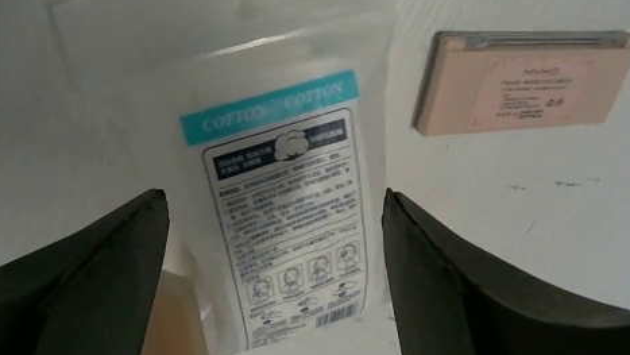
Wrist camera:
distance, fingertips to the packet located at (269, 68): 4.7 centimetres
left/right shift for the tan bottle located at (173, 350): Left by 3.8 centimetres
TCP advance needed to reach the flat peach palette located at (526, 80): 8.6 centimetres
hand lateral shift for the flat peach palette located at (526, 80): Right by 10.7 centimetres
